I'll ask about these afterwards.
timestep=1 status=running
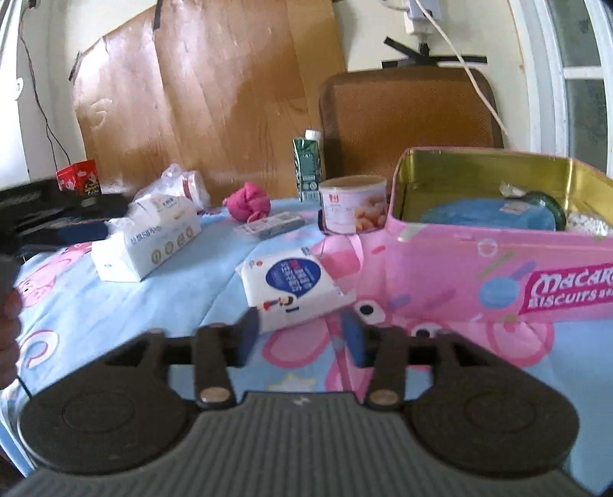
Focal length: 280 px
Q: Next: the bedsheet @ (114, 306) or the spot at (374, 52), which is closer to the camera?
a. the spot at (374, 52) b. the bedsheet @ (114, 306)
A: b.
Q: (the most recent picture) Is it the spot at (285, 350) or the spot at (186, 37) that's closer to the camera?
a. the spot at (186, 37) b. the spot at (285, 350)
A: b.
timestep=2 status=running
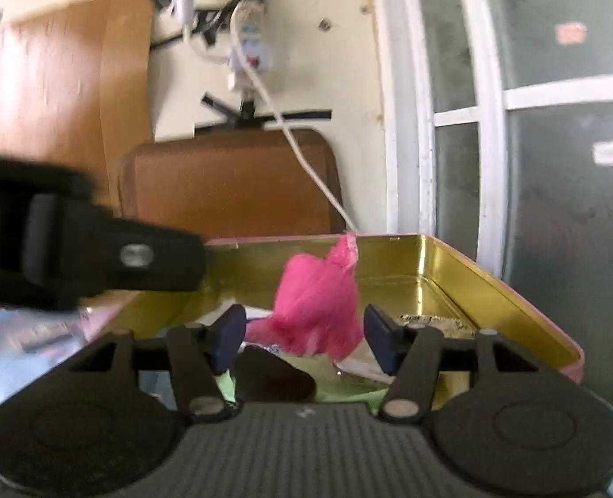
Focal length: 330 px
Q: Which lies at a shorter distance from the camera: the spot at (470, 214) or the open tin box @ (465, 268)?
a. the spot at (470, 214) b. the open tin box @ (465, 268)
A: b.
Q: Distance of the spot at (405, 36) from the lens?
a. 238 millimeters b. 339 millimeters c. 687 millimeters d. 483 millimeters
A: d.
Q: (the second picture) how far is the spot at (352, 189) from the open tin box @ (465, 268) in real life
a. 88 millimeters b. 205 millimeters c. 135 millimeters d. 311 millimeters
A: d.
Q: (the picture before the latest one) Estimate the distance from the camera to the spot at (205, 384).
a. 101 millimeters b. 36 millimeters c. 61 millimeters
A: c.
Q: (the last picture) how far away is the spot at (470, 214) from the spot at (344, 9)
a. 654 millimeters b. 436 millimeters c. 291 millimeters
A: b.
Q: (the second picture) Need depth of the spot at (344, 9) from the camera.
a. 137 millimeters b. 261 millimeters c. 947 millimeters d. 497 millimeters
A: d.
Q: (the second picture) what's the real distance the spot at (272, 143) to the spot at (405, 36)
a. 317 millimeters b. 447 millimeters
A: a.
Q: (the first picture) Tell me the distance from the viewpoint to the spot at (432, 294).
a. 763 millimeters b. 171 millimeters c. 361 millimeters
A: b.
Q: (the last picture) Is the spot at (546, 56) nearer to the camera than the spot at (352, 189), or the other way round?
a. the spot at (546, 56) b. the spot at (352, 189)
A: a.
